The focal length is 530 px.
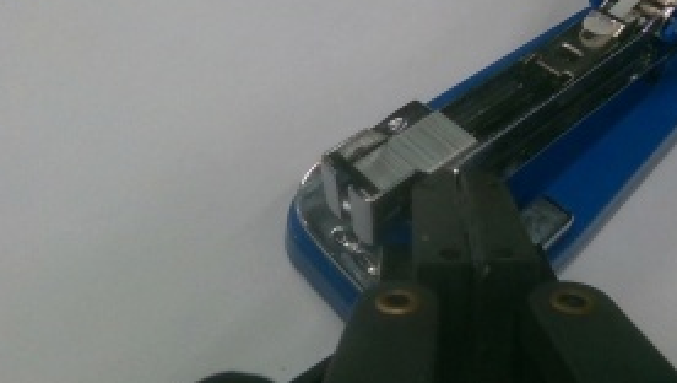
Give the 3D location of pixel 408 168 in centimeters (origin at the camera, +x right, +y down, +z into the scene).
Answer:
(1.2, -0.4, 8.7)

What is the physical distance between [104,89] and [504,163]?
0.135 metres

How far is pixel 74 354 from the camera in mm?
126

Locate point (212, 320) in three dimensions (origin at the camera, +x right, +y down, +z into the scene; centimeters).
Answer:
(-2.9, 3.0, 12.7)

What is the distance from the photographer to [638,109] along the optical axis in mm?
136

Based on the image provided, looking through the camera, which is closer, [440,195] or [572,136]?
[440,195]

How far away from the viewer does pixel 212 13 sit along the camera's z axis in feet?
0.662

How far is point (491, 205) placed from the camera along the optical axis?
8.3 cm

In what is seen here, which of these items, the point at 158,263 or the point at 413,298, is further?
the point at 158,263

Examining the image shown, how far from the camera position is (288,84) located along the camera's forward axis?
17.4cm

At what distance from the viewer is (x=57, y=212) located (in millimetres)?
152

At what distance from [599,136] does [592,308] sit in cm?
8.0

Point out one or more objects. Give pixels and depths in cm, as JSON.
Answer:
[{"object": "metal magazine", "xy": [423, 143], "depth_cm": 9.2}, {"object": "stapler", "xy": [604, 136], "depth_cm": 13.1}]

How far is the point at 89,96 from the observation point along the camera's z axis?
0.591 ft

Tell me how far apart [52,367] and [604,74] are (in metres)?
0.145

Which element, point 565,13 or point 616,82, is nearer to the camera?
point 616,82

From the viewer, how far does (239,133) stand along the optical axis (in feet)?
0.534

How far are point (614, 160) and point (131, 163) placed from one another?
5.25 inches
